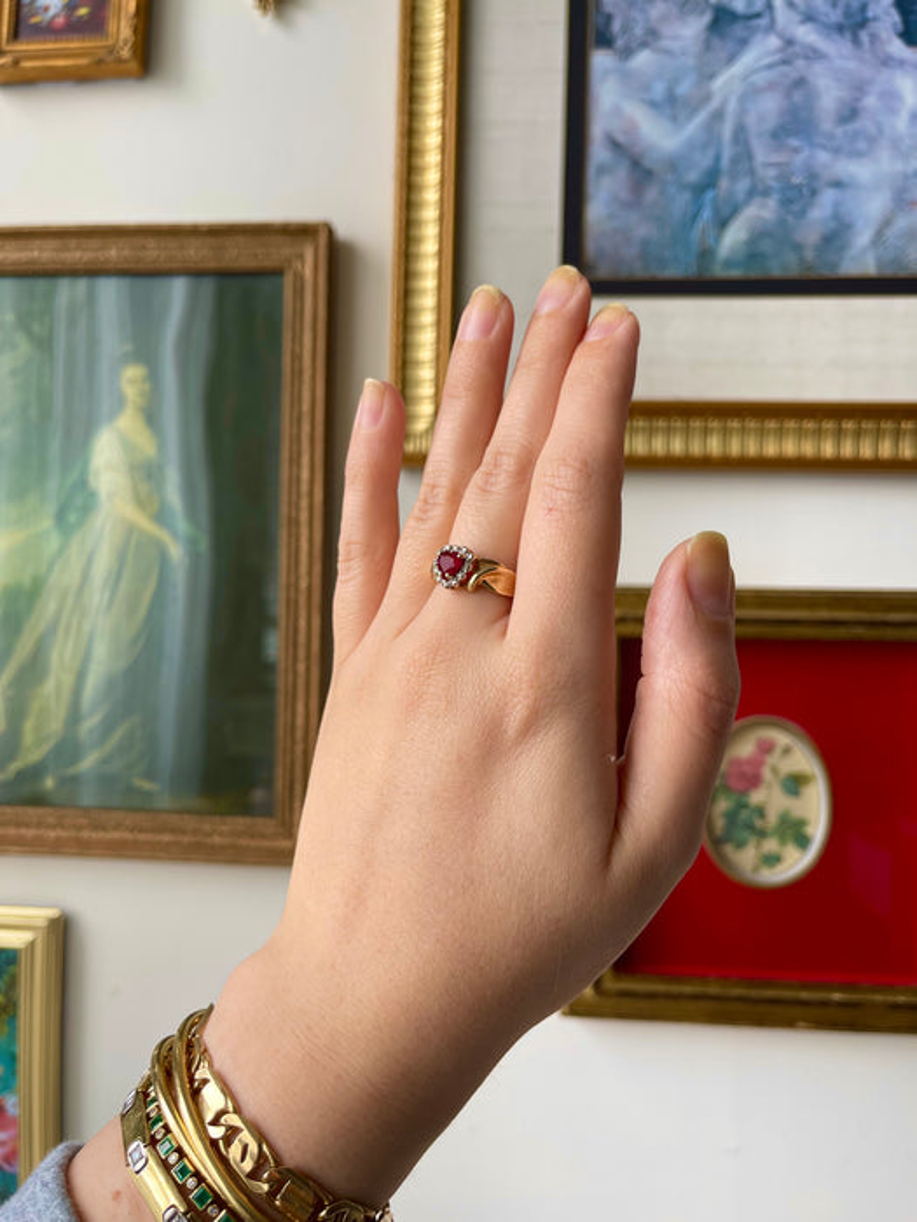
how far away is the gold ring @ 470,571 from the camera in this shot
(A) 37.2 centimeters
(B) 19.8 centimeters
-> (A)
